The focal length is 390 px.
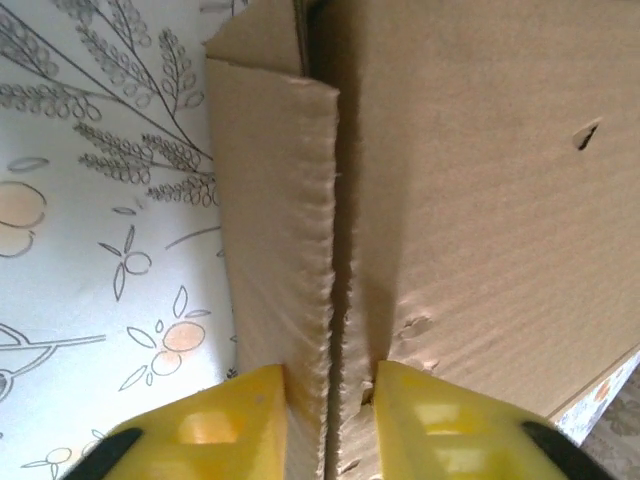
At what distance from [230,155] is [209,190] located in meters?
0.02

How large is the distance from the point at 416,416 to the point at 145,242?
0.08 meters

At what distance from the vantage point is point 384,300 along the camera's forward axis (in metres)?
0.09

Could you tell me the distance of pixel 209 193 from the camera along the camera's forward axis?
0.350 ft

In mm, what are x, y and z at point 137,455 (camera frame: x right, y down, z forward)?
(-28, 32, 57)

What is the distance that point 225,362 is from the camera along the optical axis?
0.13 m

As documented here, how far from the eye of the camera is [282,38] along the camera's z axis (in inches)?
2.54

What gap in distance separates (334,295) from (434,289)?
0.03 meters

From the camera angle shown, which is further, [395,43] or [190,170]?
[190,170]

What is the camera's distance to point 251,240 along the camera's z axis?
94 mm

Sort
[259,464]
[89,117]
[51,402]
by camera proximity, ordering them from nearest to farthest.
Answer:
1. [259,464]
2. [89,117]
3. [51,402]

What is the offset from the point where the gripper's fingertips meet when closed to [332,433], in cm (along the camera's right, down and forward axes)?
(0.0, 1.3, 0.1)

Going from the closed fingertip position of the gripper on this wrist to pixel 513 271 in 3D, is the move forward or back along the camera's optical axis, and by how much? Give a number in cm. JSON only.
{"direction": "forward", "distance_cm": 2.0}

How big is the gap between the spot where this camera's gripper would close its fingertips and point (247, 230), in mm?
42

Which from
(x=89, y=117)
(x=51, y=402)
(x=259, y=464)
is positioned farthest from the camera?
(x=51, y=402)

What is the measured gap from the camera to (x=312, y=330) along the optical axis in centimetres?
7.8

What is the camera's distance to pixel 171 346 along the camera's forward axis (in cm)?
12.0

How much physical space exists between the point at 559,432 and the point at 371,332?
0.04 m

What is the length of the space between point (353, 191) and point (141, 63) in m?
0.06

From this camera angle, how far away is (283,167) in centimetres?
7.1

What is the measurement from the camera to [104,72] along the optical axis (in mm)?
82

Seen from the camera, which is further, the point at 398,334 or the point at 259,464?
the point at 398,334

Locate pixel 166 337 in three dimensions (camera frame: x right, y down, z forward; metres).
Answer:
(-0.047, 0.029, 0.117)

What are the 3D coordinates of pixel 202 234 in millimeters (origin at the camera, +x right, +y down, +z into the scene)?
(-34, -2, 110)

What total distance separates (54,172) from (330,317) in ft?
0.22

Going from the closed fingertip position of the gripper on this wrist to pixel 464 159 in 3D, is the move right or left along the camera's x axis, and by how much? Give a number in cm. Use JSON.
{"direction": "right", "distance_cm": 2.8}
